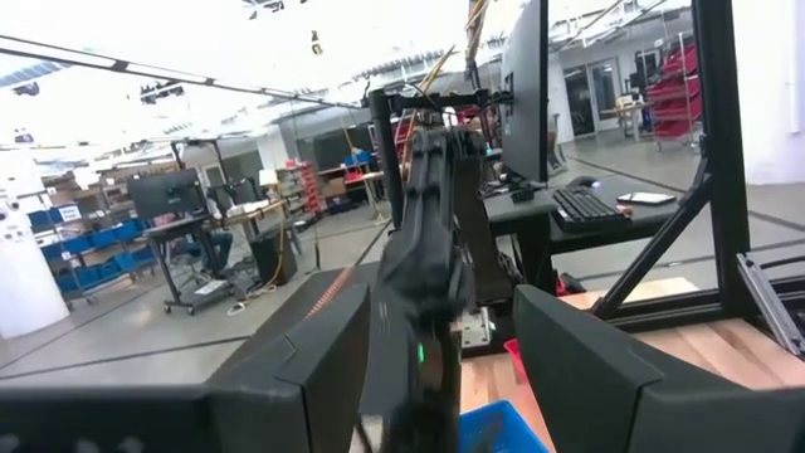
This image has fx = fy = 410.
<question>To line the hand up with the blue basket located at [493, 420], how far left or right, and how far up or down in centimeters?</question>
<answer>Right 9.1 centimetres, down 31.5 centimetres</answer>
<question>How far must you still advance to be level with the blue basket located at [493, 420] in centimeters?</question>
<answer>27.3 centimetres</answer>
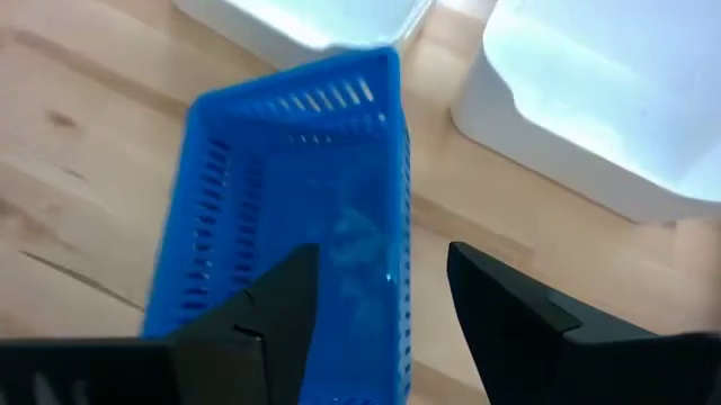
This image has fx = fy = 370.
<question>How far must you still advance to be level with the blue basket located at [294, 178] in centimeters?</question>
<answer>10.3 centimetres</answer>
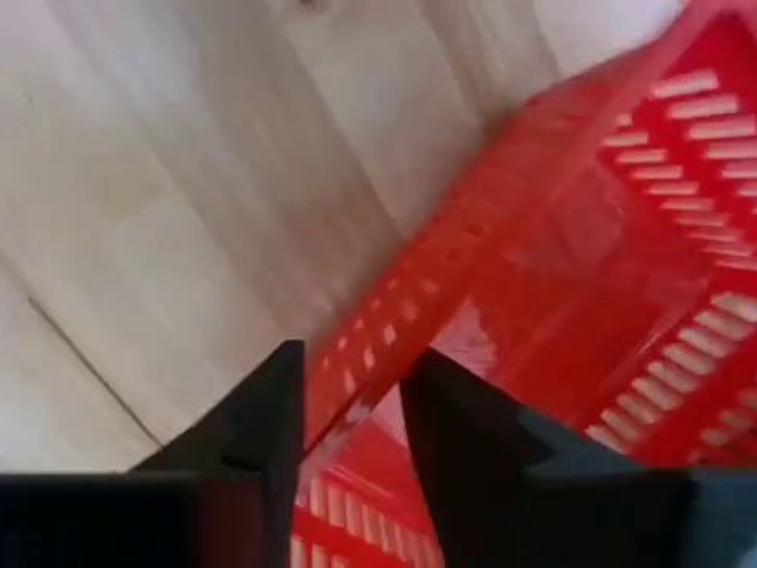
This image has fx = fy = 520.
<question>How far must you still advance to be level with the red basket located at [614, 254] in centimeters?</question>
<answer>4.1 centimetres</answer>
